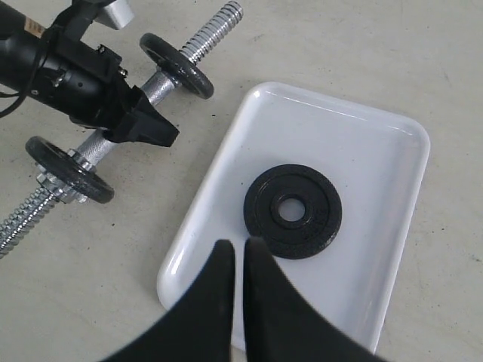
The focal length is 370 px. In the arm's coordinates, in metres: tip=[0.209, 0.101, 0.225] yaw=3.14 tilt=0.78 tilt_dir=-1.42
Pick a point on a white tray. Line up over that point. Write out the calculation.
White tray: at (371, 151)
Going straight down, the gripper lands at: (273, 305)
Error right in the image ~ 0.105 m
Error up in the image ~ 0.150 m
Image right, in the arm's axes = (cos(yaw), sin(yaw)) = (cos(3.14), sin(3.14)) = (-1.000, 0.002)
Image up, in the arm's axes = (-sin(yaw), cos(yaw)) = (-0.002, -1.000)
Move = error right * image right + error up * image up = 0.105 * (-1.000, 0.002) + 0.150 * (-0.002, -1.000) = (-0.105, -0.150) m
Target = tip + move = (0.209, 0.101) + (-0.105, -0.150) = (0.104, -0.049) m
Length of the move = sqrt((-0.105)**2 + (-0.150)**2) = 0.183 m
Lined up to begin with (within 0.02 m)? 0.183 >= 0.02, so no
